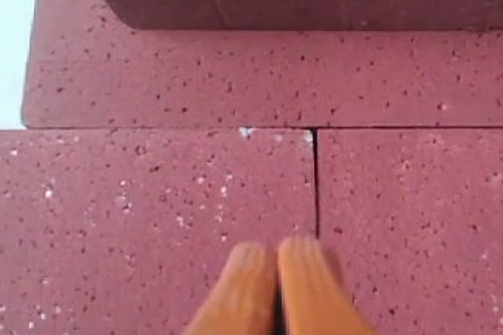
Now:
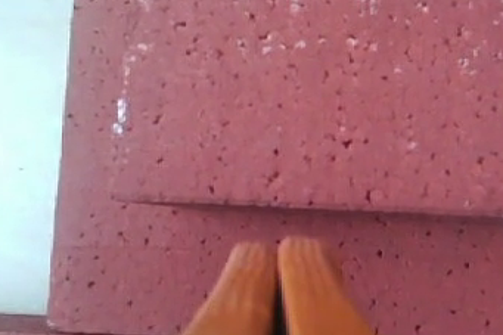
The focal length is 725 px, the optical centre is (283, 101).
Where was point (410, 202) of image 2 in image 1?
out of view
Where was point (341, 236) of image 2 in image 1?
[271, 46]
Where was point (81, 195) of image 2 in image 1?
[54, 22]
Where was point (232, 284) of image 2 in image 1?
on the gripper
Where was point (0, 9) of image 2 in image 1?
out of view
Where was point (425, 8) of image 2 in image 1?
out of view
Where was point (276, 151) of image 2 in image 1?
out of view
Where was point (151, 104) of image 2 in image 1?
out of view
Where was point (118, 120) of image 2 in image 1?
out of view
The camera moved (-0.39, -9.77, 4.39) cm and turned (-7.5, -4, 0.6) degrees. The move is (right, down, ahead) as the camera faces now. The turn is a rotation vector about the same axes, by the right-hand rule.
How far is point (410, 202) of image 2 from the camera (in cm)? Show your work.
In image 1: out of view, so can't triangulate
Depth ~ 17.6 cm
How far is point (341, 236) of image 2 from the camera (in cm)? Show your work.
In image 1: (271, 46)
Lens distortion: small
Corrected for the turn = (271, 46) rotated by (7.5, 4, -0.6) degrees = (321, -51)
Parallax in y = -51 - 236 = -287 px
Pixels from centre = -51 - 101 = -152 px
Depth = (focal length * move down - pixels from centre * move ahead) / parallax = (725 * (-9.77) - (-152) * 4.39) / (-287) = (-7083.25 - (-667.28)) / (-287) = -6415.97 / (-287) = 22.4 cm
